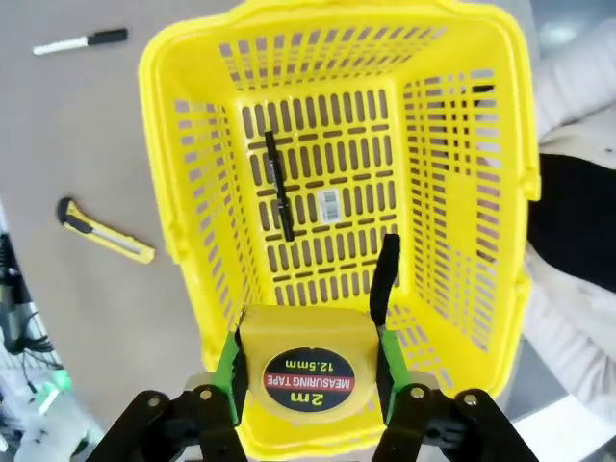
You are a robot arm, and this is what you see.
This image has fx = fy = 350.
Let me know whether the basket @ (192, 201) is farther from the camera than 300 mm.
A: No
B: Yes
-> A
Let me know whether the yellow-and-black tape measure @ (309, 371) is farther from the camera than 300 mm.
A: Yes
B: No
-> B
Let me know whether the slim black pen @ (279, 188) is farther from the camera than 690 mm.
A: No
B: Yes
-> A
Let me know whether the spot at pixel (247, 299) is farther from the camera than 700 mm.
A: No
B: Yes
-> A
